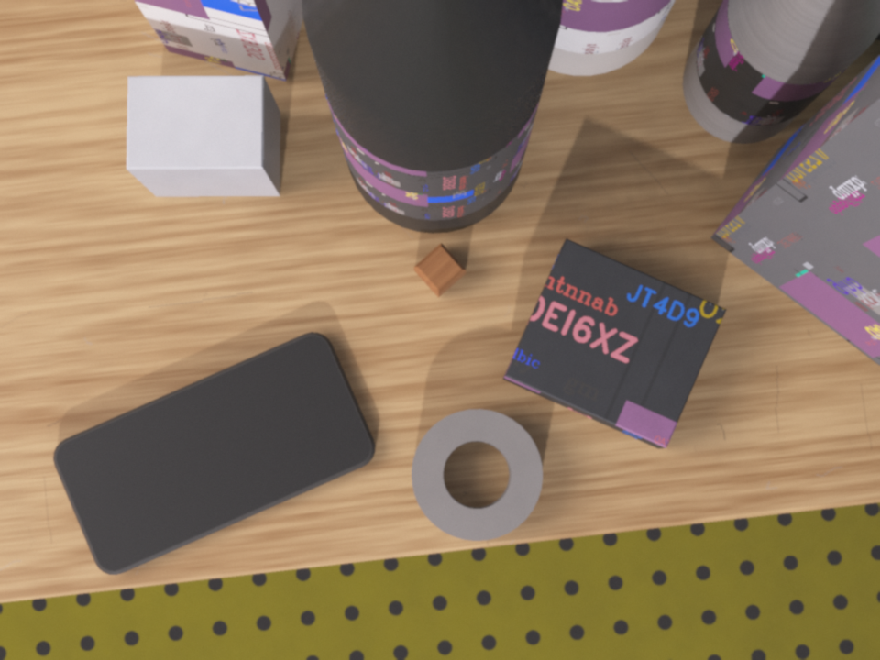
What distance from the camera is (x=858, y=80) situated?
1.862ft

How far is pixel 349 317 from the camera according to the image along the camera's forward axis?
0.720m

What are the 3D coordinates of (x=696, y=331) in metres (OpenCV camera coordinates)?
(0.120, 0.001, 0.690)

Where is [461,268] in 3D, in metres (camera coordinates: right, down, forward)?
(0.010, -0.030, 0.704)

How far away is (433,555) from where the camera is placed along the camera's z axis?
154.6 centimetres

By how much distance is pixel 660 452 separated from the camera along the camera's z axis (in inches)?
28.10

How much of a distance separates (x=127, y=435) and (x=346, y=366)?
11.0 cm

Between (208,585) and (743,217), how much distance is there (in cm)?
101.8

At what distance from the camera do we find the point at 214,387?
0.708 meters

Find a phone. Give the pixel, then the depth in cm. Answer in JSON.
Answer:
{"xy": [214, 453], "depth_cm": 70.6}

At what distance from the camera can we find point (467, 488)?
71.2 cm

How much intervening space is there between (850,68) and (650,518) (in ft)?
0.800

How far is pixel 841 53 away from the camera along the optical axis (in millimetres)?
582

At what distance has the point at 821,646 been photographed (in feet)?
5.044

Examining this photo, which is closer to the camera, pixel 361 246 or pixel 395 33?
pixel 395 33

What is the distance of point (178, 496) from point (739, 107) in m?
0.319
